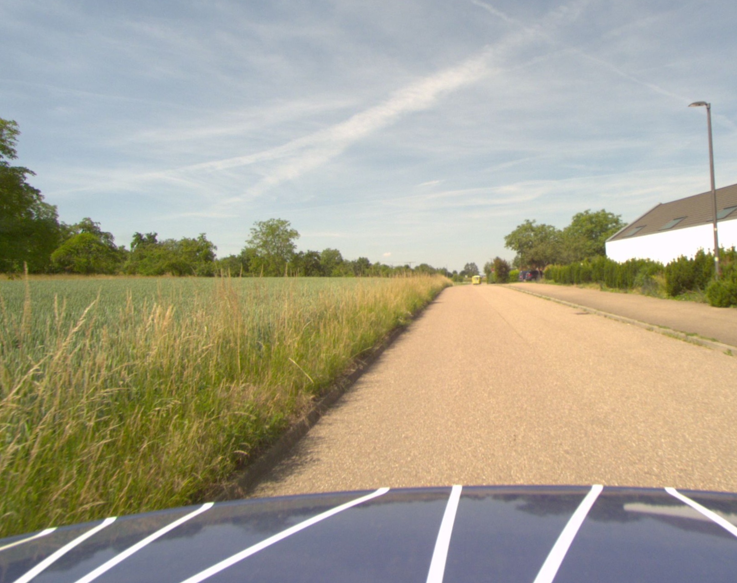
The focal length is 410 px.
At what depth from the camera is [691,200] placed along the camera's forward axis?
24872mm

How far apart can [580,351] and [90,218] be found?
3222 inches

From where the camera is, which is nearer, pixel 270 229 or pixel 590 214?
pixel 590 214

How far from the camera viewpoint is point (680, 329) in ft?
27.7

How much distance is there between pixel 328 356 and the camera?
651 centimetres

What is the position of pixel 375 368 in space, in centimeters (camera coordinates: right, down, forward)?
(22, 138, 763)

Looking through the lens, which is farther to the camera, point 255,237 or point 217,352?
point 255,237

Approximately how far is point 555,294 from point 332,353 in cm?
1964

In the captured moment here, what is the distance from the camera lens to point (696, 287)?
12.3 metres

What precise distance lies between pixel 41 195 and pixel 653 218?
169ft

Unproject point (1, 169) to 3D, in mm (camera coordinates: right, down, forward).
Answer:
(-27813, -9652, 39593)

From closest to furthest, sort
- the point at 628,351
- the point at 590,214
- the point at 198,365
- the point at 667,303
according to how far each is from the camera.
1. the point at 198,365
2. the point at 628,351
3. the point at 667,303
4. the point at 590,214

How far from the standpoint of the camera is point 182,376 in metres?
3.91

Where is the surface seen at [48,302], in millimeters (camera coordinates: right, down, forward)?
(-7465, 231, 12088)

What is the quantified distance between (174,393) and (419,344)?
261 inches

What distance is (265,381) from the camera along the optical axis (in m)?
4.58

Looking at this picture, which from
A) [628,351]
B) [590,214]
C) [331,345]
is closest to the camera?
[331,345]

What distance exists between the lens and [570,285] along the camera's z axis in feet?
89.2

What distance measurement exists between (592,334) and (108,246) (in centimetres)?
7103

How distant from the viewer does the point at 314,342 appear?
717 cm

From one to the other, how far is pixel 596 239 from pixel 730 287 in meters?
40.8

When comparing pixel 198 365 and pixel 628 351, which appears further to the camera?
pixel 628 351

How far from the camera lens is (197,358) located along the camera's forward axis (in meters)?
4.22
